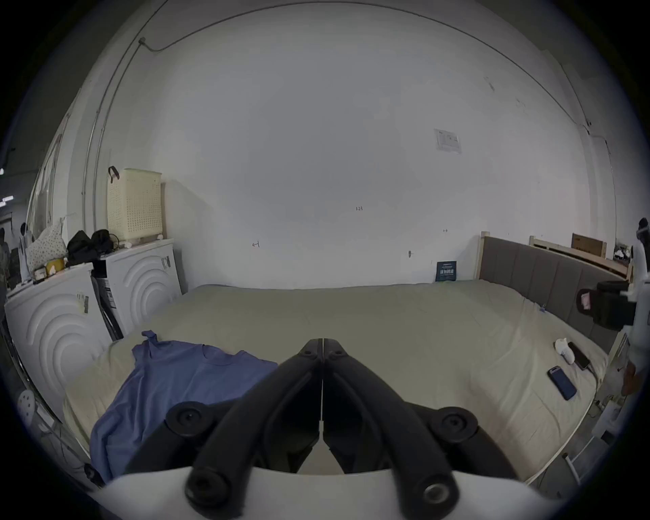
pixel 455,397 camera depth (centimetres): 32.4
pixel 461,232 camera depth (centimetres): 114.1
pixel 463,187 camera depth (centimetres): 106.9
